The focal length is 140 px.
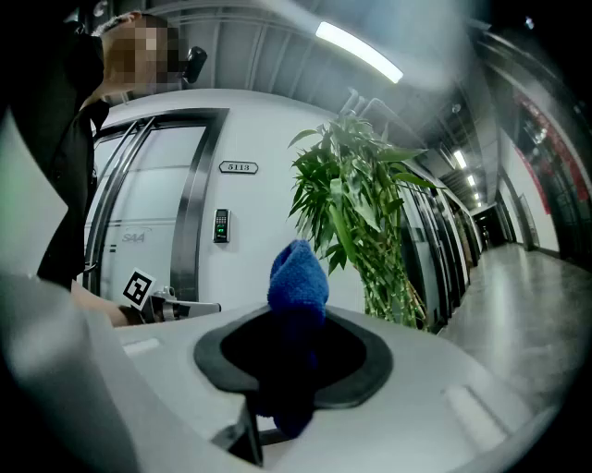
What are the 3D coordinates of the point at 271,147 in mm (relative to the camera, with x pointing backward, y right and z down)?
(-1032, -215, -729)

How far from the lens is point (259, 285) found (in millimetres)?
685

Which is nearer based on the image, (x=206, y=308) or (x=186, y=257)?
(x=206, y=308)

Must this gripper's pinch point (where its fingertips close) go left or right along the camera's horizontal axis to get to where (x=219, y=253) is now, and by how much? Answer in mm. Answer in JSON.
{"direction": "left", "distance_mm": 404}

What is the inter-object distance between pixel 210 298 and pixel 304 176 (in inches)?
29.26

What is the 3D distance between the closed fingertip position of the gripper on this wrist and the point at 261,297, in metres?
0.643

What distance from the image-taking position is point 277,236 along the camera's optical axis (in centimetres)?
80.4

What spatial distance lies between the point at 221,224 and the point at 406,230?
1684mm

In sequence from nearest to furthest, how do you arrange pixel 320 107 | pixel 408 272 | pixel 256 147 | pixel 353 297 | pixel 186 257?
pixel 186 257 < pixel 353 297 < pixel 256 147 < pixel 408 272 < pixel 320 107

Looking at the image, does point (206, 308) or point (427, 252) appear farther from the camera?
point (427, 252)

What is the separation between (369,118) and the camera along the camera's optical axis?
5.923 ft

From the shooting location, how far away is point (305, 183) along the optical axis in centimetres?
68.6

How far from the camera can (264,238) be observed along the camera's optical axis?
775mm

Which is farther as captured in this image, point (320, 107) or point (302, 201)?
point (320, 107)

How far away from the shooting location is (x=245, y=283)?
669mm

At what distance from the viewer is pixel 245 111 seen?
1136 millimetres

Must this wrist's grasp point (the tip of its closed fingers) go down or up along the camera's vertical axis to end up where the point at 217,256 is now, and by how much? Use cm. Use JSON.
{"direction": "down", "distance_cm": 5.7}

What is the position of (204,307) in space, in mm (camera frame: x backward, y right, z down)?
(-217, -174, 135)

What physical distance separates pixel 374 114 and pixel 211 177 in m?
2.614

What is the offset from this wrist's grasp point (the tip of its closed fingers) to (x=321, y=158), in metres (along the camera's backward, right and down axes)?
(-0.433, 0.107, -0.377)

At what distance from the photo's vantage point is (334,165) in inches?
19.20

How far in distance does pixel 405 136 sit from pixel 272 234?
312.6 centimetres

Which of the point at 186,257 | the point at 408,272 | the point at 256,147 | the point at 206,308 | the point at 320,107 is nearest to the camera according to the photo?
the point at 206,308

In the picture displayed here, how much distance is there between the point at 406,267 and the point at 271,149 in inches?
68.41

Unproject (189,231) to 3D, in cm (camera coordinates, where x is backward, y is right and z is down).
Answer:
(-64.7, -58.8, -2.2)

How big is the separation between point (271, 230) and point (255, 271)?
248 mm

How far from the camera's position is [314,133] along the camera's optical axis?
617 mm
